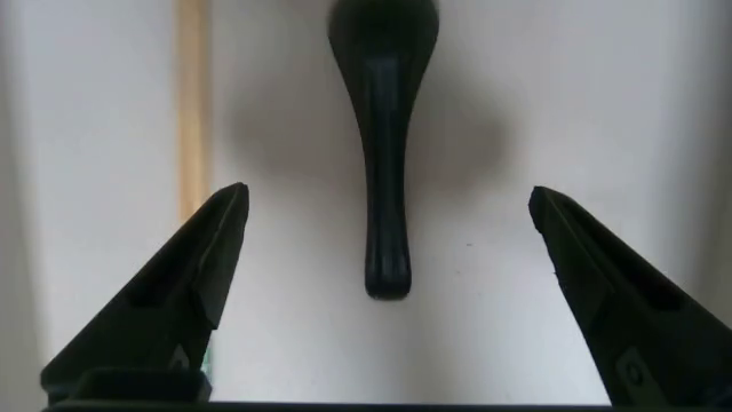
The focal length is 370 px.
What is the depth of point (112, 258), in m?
0.196
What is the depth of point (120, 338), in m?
0.068
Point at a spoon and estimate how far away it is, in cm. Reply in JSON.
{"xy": [384, 149], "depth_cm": 16.9}
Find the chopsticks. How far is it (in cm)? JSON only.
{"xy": [191, 115], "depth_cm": 18.2}
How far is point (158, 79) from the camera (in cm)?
18.2
